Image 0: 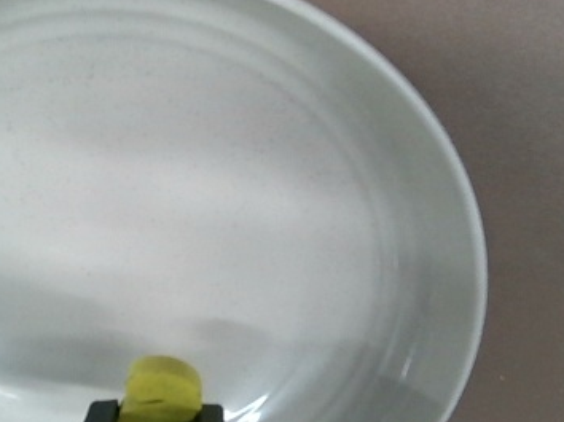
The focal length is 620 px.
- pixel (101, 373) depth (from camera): 184 mm
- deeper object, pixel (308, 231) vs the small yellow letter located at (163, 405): pixel (308, 231)
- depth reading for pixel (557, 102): 178 mm
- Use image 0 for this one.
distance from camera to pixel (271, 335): 189 mm
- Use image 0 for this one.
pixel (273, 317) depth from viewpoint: 187 mm
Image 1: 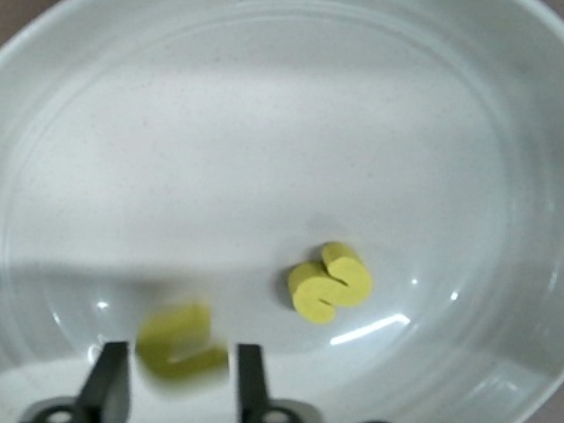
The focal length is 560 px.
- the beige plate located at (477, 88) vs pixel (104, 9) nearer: pixel (104, 9)
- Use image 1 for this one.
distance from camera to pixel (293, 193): 162 mm
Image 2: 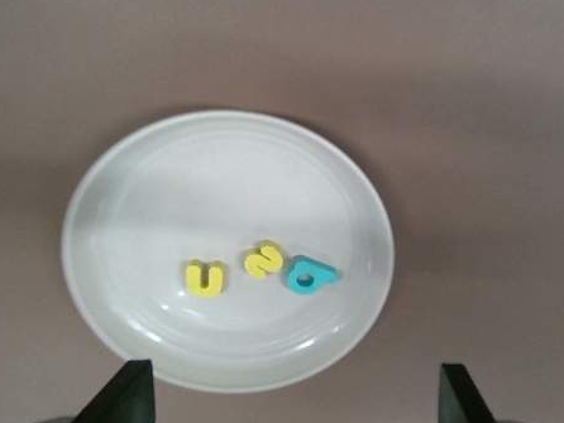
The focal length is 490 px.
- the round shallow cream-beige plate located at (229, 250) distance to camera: 325 mm
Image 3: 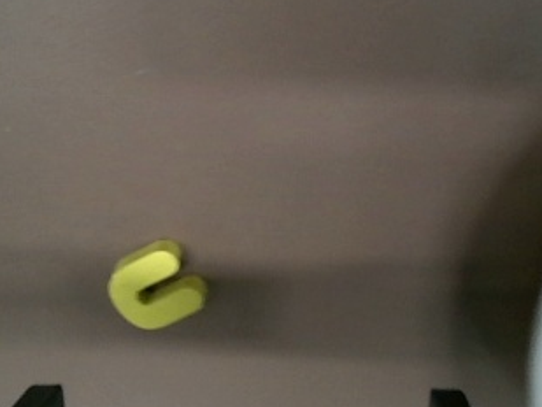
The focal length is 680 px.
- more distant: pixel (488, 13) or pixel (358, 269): pixel (358, 269)
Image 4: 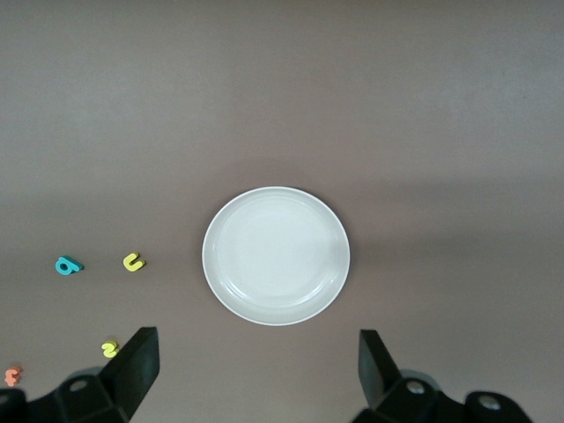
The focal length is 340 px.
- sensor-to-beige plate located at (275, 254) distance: 479 mm
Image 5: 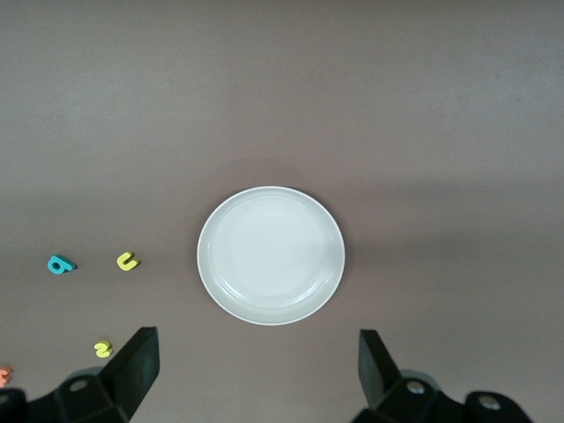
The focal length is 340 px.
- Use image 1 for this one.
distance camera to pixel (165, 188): 153 mm
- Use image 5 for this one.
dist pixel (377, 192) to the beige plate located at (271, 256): 169 mm
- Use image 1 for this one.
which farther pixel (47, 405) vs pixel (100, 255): pixel (100, 255)
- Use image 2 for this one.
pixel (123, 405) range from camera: 134 mm
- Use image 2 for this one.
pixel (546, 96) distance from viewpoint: 282 mm
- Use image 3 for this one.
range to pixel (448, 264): 205 mm
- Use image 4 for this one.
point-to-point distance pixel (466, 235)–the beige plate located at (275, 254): 265 mm
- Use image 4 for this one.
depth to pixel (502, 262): 477 mm
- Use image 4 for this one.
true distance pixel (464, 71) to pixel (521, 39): 74 mm
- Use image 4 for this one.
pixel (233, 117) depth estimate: 441 mm
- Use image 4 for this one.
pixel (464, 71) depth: 423 mm
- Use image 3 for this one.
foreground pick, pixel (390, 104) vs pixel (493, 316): pixel (390, 104)
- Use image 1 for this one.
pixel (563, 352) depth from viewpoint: 188 mm
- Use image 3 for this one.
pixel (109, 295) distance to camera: 212 mm
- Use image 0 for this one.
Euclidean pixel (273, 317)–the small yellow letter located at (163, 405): 52 mm
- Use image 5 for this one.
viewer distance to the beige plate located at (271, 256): 479 mm
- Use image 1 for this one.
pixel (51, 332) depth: 167 mm
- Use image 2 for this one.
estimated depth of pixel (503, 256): 328 mm
